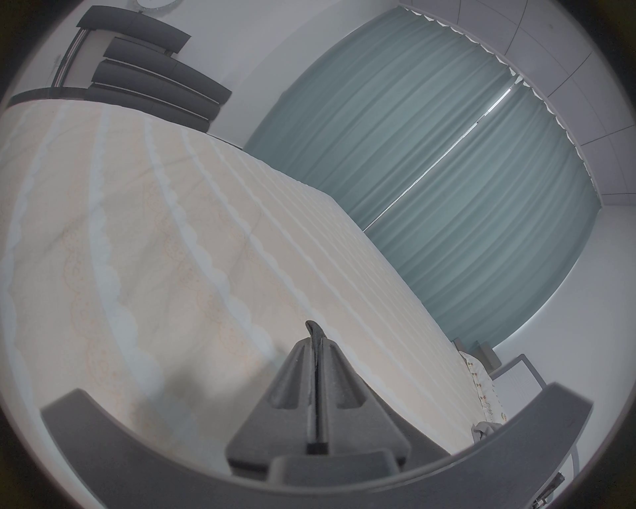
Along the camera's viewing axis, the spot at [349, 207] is 136.7 cm out.
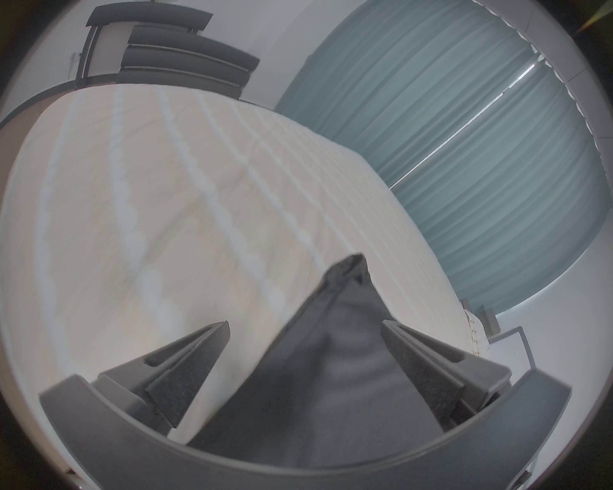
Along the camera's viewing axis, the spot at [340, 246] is 24.1 cm out.
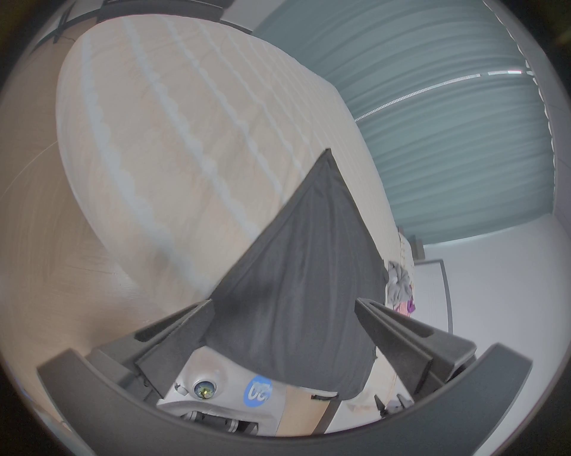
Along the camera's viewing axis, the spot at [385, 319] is 6.0 cm out.
